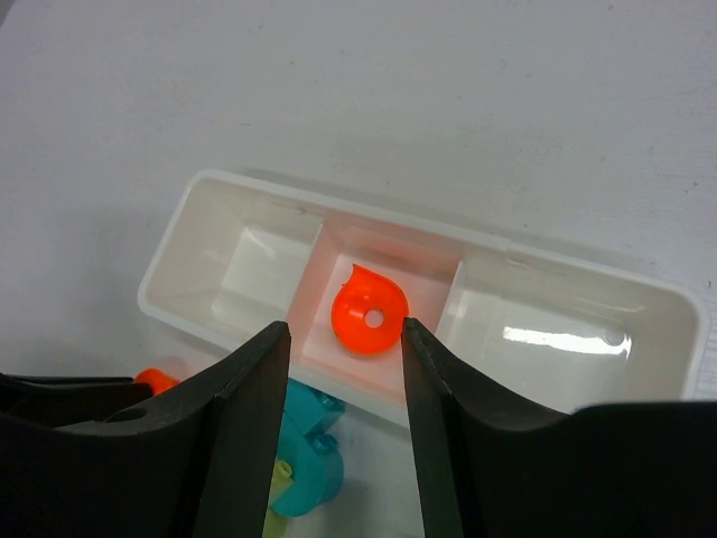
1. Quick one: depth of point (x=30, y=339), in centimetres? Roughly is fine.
About 37 centimeters
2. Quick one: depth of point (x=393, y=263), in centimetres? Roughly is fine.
About 28 centimeters
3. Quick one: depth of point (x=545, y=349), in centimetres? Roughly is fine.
About 25 centimeters
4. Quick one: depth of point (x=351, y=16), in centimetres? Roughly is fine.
About 36 centimeters
